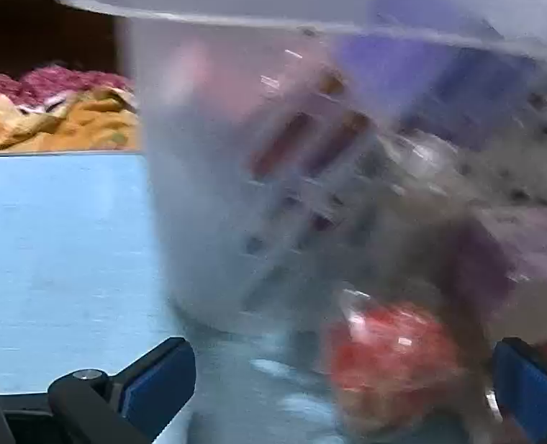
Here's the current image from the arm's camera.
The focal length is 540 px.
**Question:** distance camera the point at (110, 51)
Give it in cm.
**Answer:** Its depth is about 216.1 centimeters.

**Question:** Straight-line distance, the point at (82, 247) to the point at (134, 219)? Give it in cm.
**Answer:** Somewhere around 3.2 centimeters.

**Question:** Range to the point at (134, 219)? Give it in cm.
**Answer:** Somewhere near 25.3 centimeters.

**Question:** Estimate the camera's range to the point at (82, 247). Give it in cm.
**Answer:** Approximately 23.0 centimeters.

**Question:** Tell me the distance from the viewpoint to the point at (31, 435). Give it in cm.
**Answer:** Roughly 9.1 centimeters.

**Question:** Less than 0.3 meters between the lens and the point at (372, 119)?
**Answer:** yes

